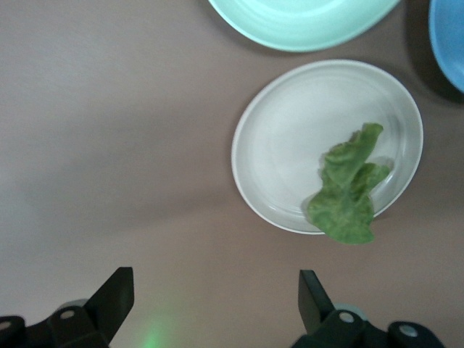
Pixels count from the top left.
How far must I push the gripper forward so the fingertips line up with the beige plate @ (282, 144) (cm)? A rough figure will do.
Looks like 16 cm.
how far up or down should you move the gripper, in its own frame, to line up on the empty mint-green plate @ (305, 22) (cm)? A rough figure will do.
Move the gripper 19 cm up.
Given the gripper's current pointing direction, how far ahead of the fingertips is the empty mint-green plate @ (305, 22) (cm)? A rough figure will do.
10 cm along the approach axis.
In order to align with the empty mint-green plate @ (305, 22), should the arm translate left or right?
Right.
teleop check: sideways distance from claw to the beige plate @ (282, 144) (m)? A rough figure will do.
Around 0.06 m to the right.
